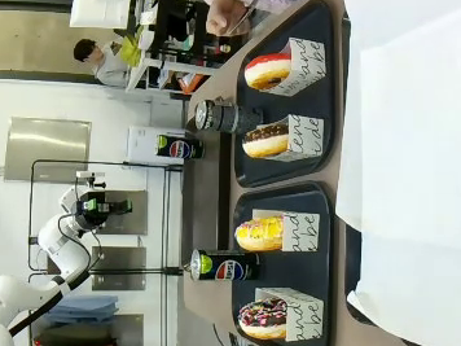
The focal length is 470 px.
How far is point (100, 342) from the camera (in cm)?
381.0
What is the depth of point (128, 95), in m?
4.038
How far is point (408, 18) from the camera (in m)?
0.454
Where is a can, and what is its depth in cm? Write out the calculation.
Position in the image: (168, 144)
Opposite edges: (157, 145), (204, 150)
Apparent size = √((204 − 157)² + (150 − 145)²) = 47 px
Actual size ≈ 11.6 cm
Depth = focal length × actual size / apparent size = 470 × 11.6 / 47 = 116.0 cm
